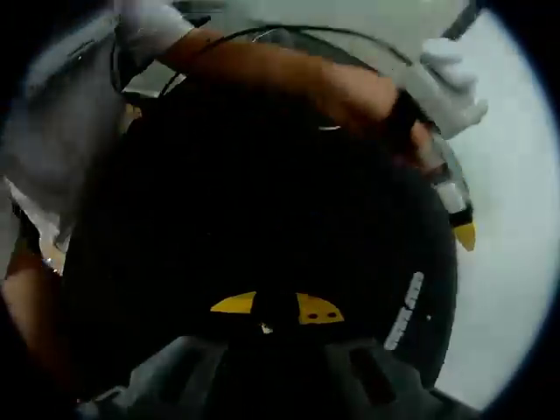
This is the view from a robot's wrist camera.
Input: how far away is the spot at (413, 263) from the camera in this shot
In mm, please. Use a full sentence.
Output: Seen from the camera, the spot at (413, 263) lies at a depth of 207 mm.
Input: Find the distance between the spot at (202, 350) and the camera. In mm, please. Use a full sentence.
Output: The spot at (202, 350) appears at a camera distance of 47 mm.
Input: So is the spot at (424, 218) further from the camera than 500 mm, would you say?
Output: nope
